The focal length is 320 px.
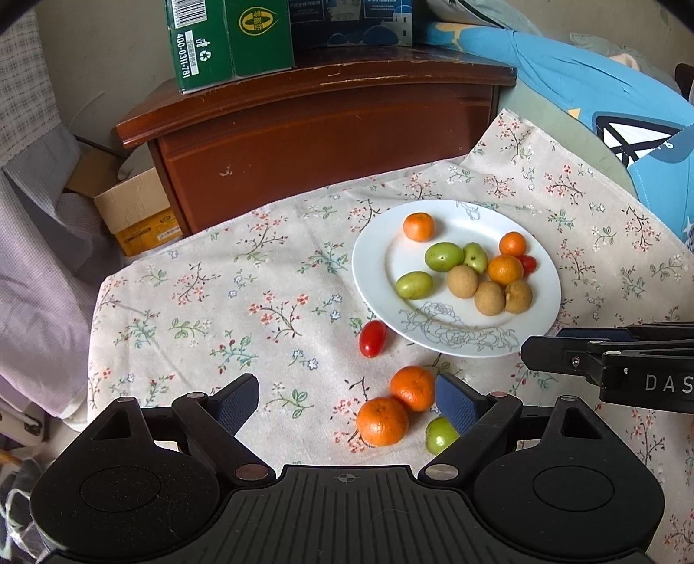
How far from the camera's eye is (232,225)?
358mm

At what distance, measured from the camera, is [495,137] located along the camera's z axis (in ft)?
1.221

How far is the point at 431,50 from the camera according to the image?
392mm

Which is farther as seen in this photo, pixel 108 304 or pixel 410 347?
pixel 108 304

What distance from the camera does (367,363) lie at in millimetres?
245

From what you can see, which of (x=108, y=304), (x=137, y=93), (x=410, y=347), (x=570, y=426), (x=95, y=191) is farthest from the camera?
(x=137, y=93)

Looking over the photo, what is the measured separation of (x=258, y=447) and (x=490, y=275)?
240 mm

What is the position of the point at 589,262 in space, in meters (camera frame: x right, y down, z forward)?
(0.288, -0.044, 0.307)

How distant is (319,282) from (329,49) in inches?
15.93

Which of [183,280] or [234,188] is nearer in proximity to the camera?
[183,280]

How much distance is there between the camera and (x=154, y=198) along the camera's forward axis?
1.338 feet

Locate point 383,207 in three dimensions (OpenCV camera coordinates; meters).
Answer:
(0.040, -0.106, 0.360)

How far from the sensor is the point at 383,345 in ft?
0.803

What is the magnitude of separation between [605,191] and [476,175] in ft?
0.602

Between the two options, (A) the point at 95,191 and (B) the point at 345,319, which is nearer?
(B) the point at 345,319

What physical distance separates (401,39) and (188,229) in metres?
0.469

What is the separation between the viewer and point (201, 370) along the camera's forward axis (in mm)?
246

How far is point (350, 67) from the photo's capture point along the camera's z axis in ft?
0.881

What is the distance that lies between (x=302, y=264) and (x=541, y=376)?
24.1cm

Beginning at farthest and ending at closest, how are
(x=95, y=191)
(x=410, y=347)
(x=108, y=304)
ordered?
(x=95, y=191) > (x=108, y=304) > (x=410, y=347)

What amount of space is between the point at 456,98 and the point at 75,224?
56.8 centimetres

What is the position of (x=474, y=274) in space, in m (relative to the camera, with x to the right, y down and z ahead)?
(0.108, -0.022, 0.263)

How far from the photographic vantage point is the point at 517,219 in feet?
1.147
